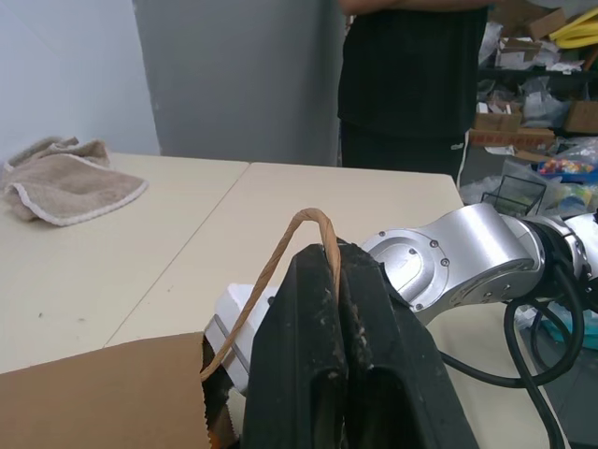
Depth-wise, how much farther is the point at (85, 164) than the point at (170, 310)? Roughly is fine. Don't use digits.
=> Nine inches
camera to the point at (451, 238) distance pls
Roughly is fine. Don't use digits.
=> Nine inches
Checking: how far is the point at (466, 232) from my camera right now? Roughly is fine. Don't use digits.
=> Nine inches
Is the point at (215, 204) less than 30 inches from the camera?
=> Yes
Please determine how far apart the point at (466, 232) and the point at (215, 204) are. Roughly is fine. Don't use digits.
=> Sixteen inches
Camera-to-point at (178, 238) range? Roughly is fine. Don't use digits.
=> Nineteen inches
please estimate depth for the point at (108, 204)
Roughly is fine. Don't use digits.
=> Twenty-two inches
